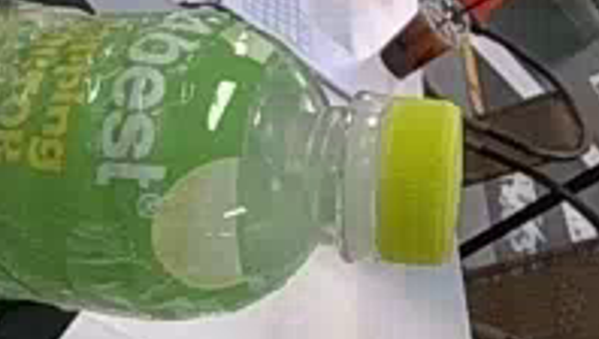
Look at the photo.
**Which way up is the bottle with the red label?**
The bottle's label is green, not red, and the bottle appears sideways in the image with its neck to the right.

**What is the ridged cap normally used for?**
It is used to close the bottle so the contents don't spill.

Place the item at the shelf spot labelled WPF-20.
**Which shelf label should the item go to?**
WPF-20

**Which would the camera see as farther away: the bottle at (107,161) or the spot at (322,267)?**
the spot at (322,267)

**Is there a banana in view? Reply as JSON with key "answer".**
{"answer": "no"}

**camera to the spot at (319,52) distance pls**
88.1 cm

